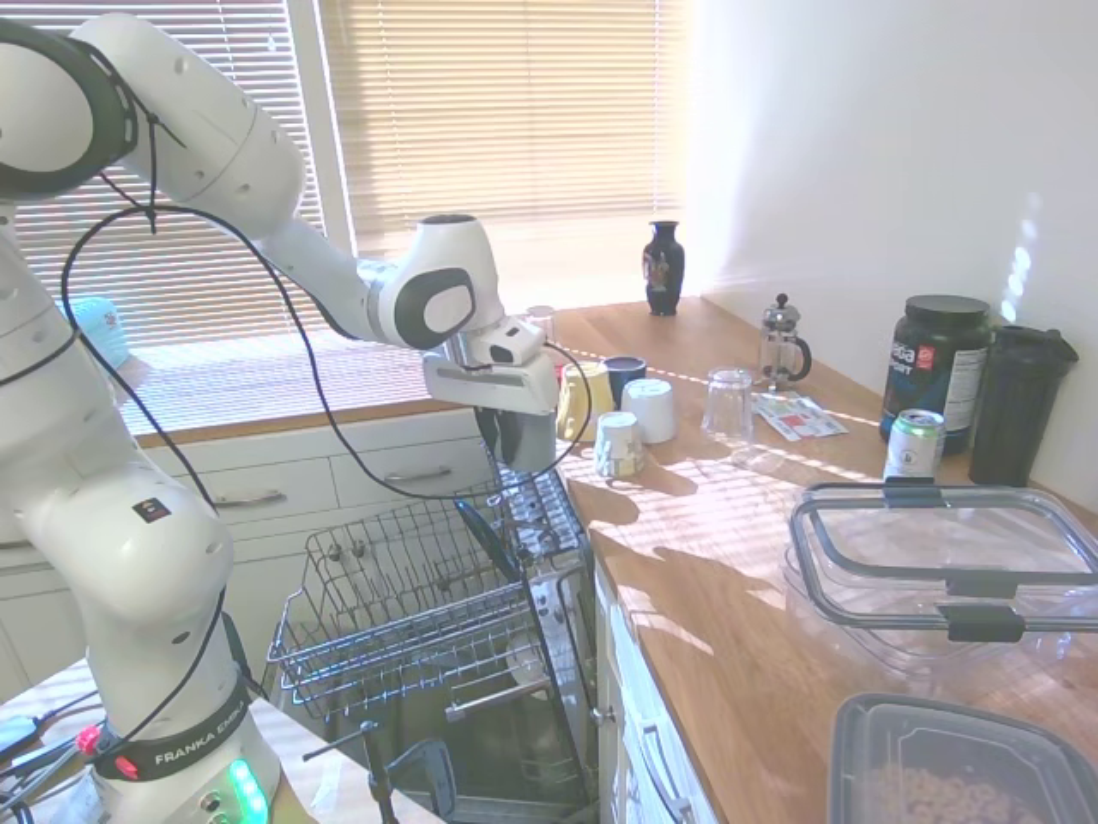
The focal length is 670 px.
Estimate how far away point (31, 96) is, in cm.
38.7
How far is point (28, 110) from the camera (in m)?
0.387
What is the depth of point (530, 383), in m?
0.829
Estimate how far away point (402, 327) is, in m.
0.723
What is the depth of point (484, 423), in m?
0.931
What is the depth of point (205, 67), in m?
0.517
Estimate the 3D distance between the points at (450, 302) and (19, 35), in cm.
42.0
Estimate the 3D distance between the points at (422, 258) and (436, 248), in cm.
2.1
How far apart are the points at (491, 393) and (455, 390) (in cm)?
6.1
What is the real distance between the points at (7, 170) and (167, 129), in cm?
12.9
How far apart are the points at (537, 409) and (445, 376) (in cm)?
14.6
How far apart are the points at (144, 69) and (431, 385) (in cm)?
51.5
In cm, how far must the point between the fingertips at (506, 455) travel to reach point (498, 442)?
2.8
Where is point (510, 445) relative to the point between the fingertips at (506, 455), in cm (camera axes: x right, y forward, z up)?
0.6, -2.5, 1.6
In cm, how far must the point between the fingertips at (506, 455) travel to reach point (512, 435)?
4.3
